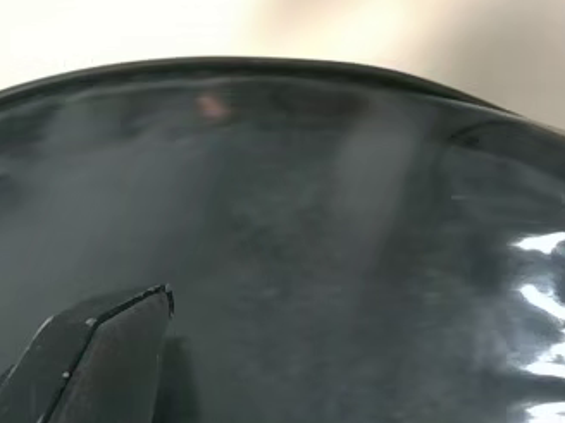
1. Where along the depth axis is the point at (99, 181), counting from the camera? Roughly is fine. Don't use digits.
one hundred forty-one millimetres
2. Depth to the glossy black fabric at (341, 282), please. Roughly is fine. Don't use digits.
one hundred eighteen millimetres
3. Which lies at the greater depth: the point at (104, 377) or the point at (214, 322)?
the point at (214, 322)
